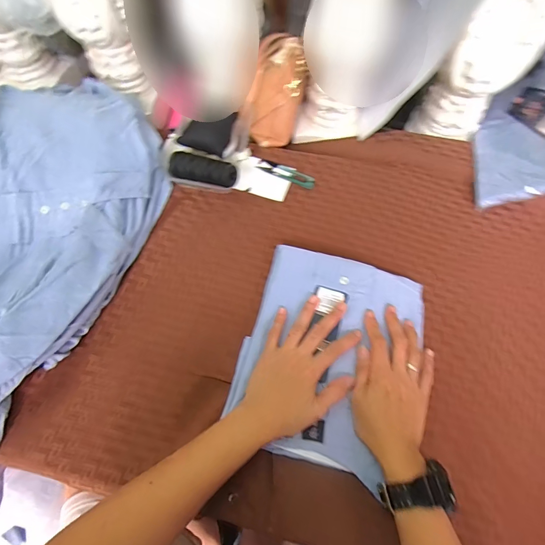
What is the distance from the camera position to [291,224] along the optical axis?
1.810 feet

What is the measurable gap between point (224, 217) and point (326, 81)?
302 mm

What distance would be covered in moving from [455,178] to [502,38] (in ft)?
0.62

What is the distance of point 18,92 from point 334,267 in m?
0.57

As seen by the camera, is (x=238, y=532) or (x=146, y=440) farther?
(x=238, y=532)

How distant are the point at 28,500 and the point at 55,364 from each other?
0.40m

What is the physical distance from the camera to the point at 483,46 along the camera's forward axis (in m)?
0.47

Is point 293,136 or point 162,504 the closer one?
point 162,504

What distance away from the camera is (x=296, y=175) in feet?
1.92

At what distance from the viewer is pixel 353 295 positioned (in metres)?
0.47

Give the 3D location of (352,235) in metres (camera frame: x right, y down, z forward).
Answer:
(0.125, -0.058, 0.543)

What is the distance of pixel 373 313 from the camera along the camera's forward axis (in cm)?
46.0

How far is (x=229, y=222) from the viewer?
549 mm

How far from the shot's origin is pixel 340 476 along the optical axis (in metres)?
0.41

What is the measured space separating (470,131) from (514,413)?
0.45m

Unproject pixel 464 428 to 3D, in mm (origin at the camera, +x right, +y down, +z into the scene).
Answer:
(235, 191, 424)

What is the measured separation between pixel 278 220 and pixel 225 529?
0.75 meters

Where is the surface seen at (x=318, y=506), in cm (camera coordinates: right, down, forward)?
(5.2, 26.7, 39.6)

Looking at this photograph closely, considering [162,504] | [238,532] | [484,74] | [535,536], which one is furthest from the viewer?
[238,532]

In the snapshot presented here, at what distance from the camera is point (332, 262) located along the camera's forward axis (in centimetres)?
48.4

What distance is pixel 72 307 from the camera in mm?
421

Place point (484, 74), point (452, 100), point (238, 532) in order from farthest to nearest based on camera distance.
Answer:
1. point (238, 532)
2. point (452, 100)
3. point (484, 74)

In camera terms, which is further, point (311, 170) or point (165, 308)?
point (311, 170)
